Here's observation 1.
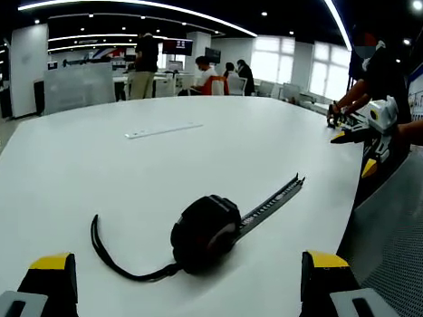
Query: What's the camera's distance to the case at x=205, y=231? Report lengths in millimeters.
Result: 183 millimetres
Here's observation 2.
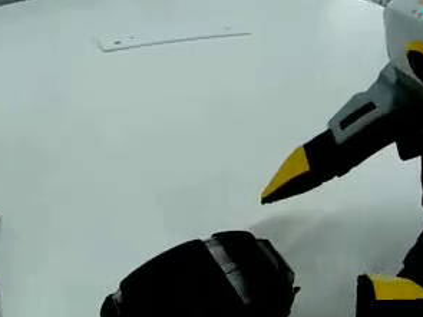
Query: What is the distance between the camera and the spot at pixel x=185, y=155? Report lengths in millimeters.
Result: 277 millimetres
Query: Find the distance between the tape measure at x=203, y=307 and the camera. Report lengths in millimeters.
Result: 99 millimetres
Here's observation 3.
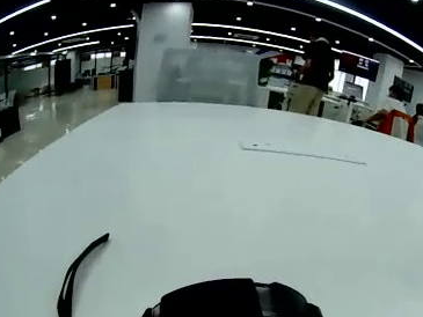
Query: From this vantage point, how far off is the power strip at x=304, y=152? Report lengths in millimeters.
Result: 509 millimetres
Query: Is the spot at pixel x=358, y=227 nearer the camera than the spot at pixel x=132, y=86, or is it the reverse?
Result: the spot at pixel x=358, y=227
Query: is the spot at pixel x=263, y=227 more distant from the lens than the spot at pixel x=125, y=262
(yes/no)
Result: yes
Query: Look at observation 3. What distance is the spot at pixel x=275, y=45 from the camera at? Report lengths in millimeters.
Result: 5910 millimetres
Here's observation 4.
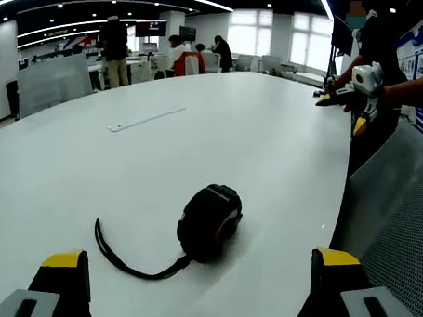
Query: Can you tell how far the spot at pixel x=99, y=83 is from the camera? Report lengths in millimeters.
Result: 3434 millimetres
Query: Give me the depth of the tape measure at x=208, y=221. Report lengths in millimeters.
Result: 200 millimetres
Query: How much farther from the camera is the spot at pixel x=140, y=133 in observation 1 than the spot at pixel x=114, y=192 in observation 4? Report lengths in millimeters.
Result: 260 millimetres
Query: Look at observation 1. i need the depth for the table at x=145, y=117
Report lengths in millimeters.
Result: 742 millimetres
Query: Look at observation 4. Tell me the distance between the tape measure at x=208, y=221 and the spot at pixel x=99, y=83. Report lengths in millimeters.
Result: 4307 millimetres
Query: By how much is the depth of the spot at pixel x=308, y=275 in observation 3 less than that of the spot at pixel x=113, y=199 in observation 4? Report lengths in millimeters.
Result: 128 millimetres
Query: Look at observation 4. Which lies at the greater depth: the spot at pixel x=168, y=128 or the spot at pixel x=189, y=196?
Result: the spot at pixel x=168, y=128
